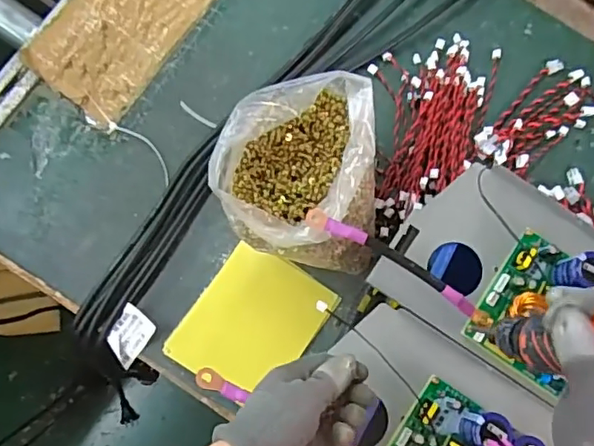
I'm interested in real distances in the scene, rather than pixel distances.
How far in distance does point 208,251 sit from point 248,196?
0.124 meters

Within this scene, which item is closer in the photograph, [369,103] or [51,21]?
[369,103]

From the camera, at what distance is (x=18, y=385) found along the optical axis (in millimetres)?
1273

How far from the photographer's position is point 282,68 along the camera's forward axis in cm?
67.7

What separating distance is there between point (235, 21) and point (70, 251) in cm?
32.6

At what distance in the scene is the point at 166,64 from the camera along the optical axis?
2.231 ft

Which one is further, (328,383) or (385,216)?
(385,216)

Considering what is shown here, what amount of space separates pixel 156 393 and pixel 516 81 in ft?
3.354

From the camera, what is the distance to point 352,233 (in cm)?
51.2

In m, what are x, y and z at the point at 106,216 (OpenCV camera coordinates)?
(-0.208, -0.006, 0.634)

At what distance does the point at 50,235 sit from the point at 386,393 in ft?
1.313

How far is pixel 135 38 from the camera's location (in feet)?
2.230

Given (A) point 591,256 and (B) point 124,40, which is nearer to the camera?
(A) point 591,256

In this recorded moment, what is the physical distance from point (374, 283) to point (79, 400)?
0.982 m

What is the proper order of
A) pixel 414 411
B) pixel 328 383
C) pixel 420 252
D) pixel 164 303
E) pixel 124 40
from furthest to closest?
pixel 124 40 > pixel 164 303 > pixel 420 252 > pixel 414 411 > pixel 328 383

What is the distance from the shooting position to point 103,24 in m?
0.677

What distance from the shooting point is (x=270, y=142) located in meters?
0.556

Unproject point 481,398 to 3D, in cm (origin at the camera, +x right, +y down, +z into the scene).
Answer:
(17.3, 16.4, 51.0)

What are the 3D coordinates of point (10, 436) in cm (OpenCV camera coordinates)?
(-61.7, 46.4, 122.0)

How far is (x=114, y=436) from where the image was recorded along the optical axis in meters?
1.271

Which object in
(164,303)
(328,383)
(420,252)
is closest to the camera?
(328,383)

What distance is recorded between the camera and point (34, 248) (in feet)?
2.065

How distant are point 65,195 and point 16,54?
162mm
